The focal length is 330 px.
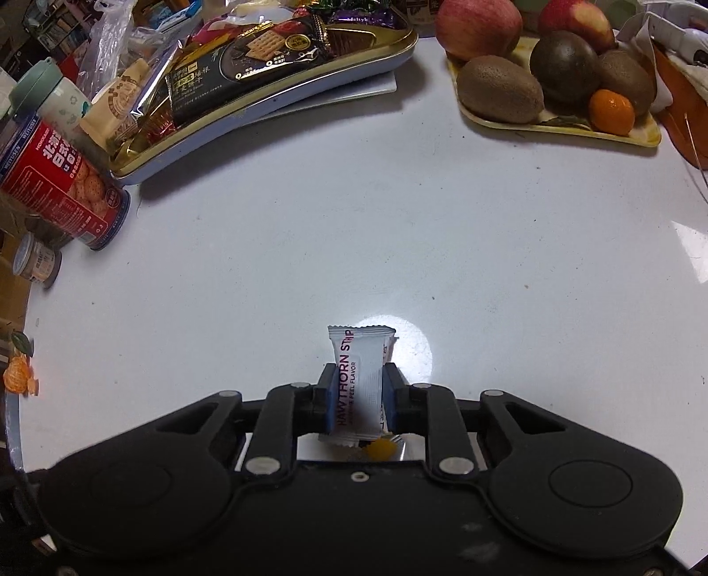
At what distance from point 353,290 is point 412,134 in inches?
4.97

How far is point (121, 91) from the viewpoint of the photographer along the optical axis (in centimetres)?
22.0

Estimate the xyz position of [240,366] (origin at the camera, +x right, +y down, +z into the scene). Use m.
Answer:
(-0.074, 0.047, 0.190)

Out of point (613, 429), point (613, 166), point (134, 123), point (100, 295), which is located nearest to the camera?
point (613, 429)

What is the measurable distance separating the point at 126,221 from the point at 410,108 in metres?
0.288

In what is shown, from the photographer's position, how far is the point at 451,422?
0.073 m

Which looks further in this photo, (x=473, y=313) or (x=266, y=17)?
(x=266, y=17)

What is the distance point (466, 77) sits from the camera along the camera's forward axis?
0.184 m

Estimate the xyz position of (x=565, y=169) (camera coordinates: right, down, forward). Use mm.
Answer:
(143, -85, 190)

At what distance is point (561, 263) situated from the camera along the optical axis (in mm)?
170

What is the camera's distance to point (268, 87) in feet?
0.662

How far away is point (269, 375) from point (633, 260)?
24.1 centimetres

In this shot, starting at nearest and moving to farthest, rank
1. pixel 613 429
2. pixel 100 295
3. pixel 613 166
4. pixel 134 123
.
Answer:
1. pixel 613 429
2. pixel 613 166
3. pixel 134 123
4. pixel 100 295

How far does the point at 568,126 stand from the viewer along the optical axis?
7.64 inches

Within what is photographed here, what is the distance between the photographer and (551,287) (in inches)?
6.59

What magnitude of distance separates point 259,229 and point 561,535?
0.228 metres

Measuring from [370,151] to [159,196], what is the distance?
20.3 cm

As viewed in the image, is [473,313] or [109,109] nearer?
[473,313]

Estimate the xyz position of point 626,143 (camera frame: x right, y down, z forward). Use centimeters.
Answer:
(21.7, -12.0, 18.6)

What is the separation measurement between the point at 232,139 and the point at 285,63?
3.98 inches

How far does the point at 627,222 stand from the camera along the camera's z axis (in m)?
0.168

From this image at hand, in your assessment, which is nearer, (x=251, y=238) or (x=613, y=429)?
(x=613, y=429)

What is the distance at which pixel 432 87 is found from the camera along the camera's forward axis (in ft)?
0.782
